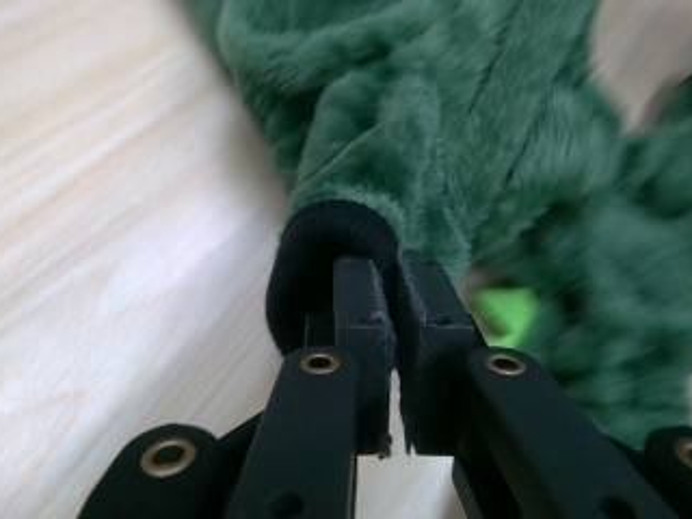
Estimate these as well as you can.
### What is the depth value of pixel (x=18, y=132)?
about 152 mm

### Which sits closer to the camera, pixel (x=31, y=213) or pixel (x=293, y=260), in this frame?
pixel (x=293, y=260)

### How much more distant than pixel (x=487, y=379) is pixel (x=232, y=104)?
about 104 mm

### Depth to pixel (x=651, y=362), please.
about 160 mm

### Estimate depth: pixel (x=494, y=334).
about 150 mm

